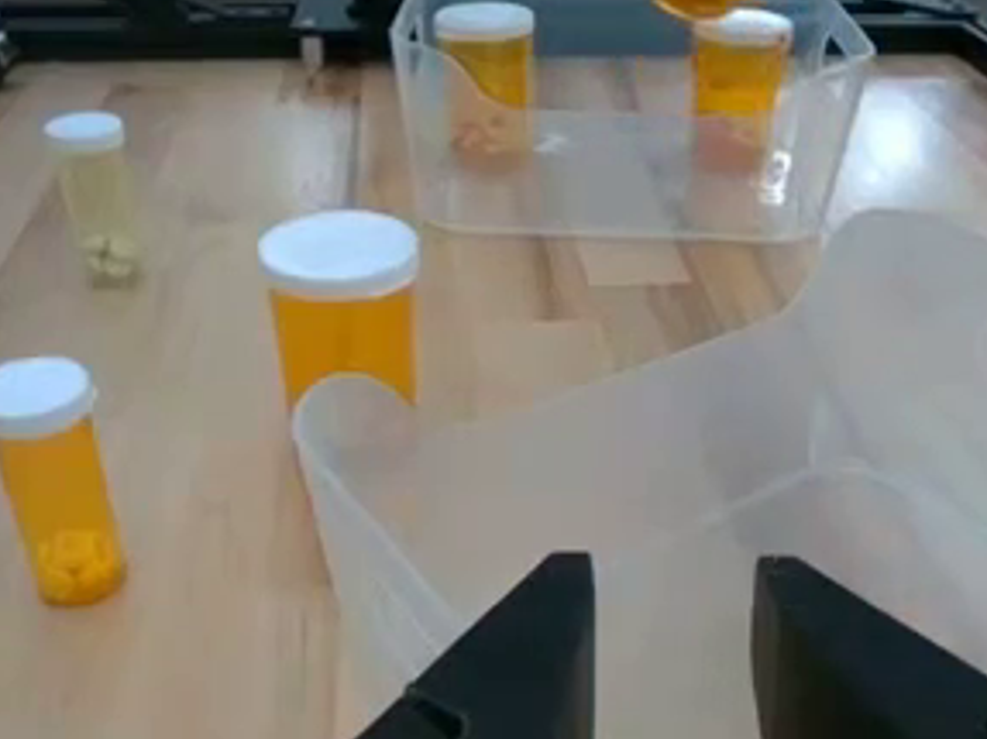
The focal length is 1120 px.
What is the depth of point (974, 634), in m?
0.296
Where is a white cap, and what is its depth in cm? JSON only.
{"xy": [338, 256], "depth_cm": 31.6}
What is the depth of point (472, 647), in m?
0.083
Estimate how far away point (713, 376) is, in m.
0.320
